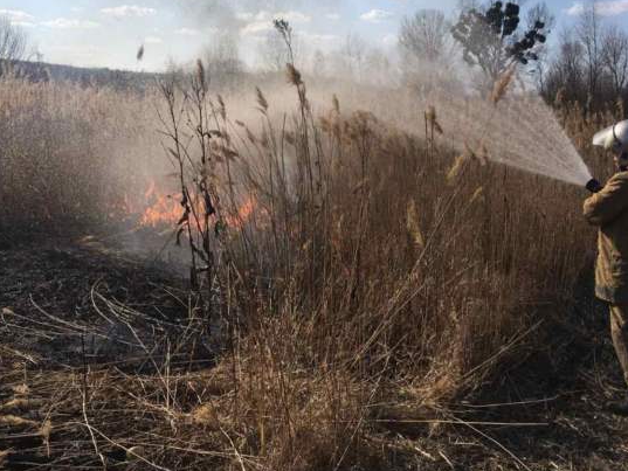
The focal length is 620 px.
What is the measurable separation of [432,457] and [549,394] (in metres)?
1.20

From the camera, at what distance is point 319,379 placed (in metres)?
3.01

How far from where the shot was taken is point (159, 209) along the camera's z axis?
821 cm

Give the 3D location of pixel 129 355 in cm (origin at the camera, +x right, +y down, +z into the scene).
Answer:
(-116, 76, 401)

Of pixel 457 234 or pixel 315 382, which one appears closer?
pixel 315 382

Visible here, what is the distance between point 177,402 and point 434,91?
15.1 feet

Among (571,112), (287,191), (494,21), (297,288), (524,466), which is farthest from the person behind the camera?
(494,21)

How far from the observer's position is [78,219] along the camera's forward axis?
7655 mm

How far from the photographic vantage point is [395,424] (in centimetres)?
325

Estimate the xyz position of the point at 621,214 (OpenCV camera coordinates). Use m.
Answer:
(1.73, -0.12, 3.43)

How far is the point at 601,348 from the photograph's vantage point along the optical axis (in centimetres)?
441

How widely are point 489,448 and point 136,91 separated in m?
11.0

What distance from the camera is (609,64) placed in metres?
31.8

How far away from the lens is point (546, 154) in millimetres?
4654

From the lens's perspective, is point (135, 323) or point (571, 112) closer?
point (135, 323)

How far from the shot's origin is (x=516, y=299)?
414 centimetres

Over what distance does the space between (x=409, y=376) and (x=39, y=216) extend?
17.4 ft

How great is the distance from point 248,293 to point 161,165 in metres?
6.64

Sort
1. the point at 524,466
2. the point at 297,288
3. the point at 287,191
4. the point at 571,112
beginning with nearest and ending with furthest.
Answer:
1. the point at 524,466
2. the point at 297,288
3. the point at 287,191
4. the point at 571,112

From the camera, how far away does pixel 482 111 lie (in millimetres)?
5758

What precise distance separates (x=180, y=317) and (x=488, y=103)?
3216 millimetres

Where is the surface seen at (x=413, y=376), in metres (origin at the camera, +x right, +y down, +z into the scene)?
(0.59, 0.83, 3.67)

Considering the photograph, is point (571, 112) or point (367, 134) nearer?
point (367, 134)
